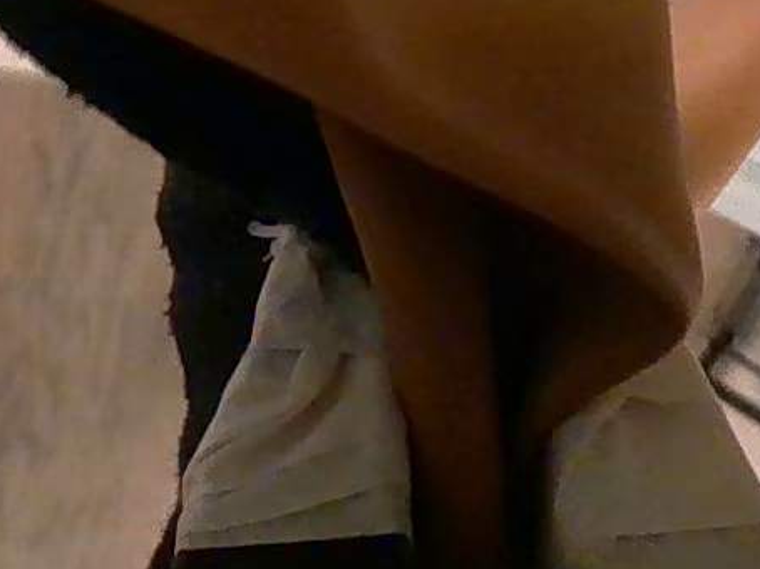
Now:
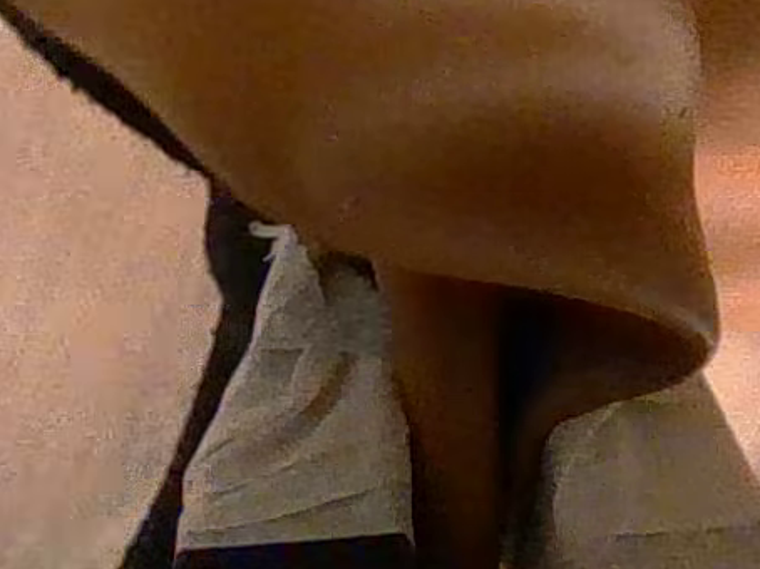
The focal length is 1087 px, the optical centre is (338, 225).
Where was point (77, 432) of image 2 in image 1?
out of view
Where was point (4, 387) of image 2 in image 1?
out of view
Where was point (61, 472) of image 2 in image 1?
out of view
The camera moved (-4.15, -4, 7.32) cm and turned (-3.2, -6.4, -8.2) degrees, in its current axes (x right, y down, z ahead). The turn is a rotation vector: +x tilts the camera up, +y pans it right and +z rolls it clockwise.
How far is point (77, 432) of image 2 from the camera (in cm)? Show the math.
Same point in image 1: out of view, so can't triangulate
Depth ~ 38.6 cm
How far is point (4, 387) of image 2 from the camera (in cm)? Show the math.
Same point in image 1: out of view, so can't triangulate
Depth ~ 34.3 cm
